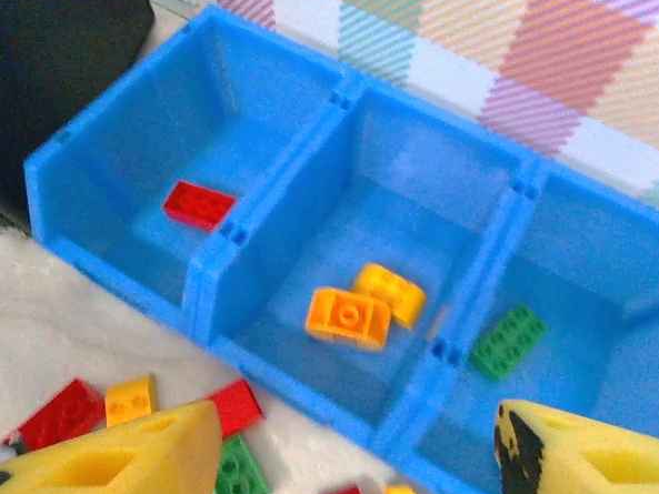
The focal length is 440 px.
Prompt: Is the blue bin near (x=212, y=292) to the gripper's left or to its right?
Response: left

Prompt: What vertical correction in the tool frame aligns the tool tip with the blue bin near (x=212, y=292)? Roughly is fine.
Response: down by 7 cm

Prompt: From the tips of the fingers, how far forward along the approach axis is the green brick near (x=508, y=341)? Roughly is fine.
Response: 22 cm

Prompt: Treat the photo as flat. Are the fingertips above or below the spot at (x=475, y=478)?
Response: above

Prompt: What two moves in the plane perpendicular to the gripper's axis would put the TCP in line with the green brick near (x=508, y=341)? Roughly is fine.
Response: right by 13 cm, then down by 15 cm

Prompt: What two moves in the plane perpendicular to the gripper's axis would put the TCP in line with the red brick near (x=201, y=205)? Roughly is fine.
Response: left by 13 cm, then down by 6 cm

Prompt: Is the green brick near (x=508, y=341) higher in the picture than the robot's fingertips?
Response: yes

